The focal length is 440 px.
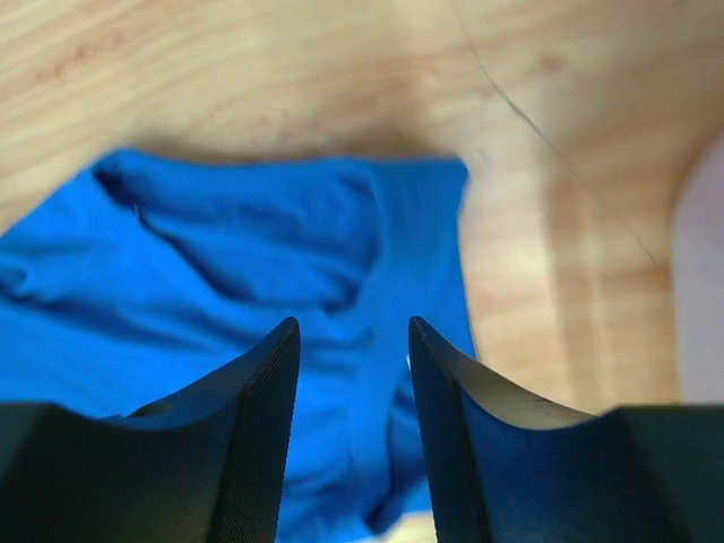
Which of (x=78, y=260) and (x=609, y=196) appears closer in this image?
(x=609, y=196)

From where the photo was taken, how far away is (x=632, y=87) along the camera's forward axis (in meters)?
0.192

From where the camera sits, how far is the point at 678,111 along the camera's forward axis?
0.634ft

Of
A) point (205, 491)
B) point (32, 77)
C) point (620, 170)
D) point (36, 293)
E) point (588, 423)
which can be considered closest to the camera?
point (588, 423)

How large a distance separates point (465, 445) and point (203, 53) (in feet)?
0.700

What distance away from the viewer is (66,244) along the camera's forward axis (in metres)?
0.248

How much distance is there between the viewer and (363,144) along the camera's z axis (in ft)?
0.709

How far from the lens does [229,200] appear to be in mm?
230

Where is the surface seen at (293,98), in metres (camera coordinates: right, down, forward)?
(-0.031, -0.083, 0.213)

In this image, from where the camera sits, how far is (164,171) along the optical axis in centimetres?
22.4

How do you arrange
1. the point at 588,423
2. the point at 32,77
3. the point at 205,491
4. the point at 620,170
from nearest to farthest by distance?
the point at 588,423 → the point at 205,491 → the point at 620,170 → the point at 32,77

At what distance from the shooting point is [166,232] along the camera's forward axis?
0.240 metres

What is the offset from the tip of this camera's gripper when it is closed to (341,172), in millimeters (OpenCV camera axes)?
(-7, -68, 67)

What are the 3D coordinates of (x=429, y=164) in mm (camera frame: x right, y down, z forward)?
(34, -50, 209)

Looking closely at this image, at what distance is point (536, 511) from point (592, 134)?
7.70 inches

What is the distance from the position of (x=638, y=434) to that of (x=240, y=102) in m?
0.222

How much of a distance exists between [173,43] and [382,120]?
4.27 inches

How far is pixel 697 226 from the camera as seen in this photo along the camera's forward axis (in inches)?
8.08

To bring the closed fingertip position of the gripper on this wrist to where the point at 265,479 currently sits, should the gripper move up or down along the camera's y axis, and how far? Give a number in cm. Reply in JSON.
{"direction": "down", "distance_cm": 2.6}

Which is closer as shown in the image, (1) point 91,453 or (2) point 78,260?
(1) point 91,453

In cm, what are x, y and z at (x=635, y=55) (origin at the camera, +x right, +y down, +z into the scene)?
(12.1, -9.3, 18.8)

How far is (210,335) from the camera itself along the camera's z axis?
0.259 meters

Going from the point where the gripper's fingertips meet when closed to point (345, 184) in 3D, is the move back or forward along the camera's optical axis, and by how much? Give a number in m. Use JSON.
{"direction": "forward", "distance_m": 0.071}

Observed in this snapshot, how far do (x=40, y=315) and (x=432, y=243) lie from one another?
0.245 meters

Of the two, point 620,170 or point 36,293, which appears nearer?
point 620,170

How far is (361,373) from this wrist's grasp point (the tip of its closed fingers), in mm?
115

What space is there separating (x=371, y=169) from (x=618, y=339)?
16.2cm
